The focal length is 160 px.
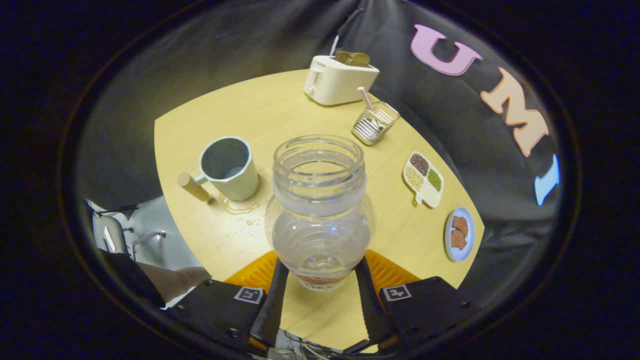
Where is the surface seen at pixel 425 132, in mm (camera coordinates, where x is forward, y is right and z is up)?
(658, 503, 305)

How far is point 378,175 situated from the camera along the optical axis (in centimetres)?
39.4

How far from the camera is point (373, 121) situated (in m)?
0.360

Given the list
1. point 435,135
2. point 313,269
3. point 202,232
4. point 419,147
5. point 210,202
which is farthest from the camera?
point 435,135

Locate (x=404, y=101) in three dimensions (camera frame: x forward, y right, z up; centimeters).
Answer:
(64.5, 40.5, 48.8)

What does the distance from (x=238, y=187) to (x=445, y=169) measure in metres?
0.646

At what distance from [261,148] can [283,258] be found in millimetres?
332

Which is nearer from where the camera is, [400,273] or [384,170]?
[400,273]

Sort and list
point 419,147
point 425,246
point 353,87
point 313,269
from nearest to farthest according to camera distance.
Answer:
point 313,269, point 425,246, point 353,87, point 419,147

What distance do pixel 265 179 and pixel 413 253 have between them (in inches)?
15.46

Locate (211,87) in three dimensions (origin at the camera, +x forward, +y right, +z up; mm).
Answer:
(431, -469, 472)

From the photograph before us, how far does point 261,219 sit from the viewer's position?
0.290 m

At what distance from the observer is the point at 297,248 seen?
84 millimetres

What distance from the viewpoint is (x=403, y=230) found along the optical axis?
0.342 metres

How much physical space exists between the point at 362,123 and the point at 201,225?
466 mm

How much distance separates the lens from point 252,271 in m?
0.095

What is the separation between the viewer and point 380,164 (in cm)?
41.1

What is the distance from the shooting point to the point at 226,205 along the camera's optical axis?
0.281m

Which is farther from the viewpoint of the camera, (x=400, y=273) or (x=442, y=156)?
(x=442, y=156)

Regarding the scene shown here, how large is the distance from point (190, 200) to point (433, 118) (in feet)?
3.096

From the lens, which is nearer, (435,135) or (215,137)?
(215,137)

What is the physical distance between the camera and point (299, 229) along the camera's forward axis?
82 millimetres

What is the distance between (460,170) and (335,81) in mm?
709
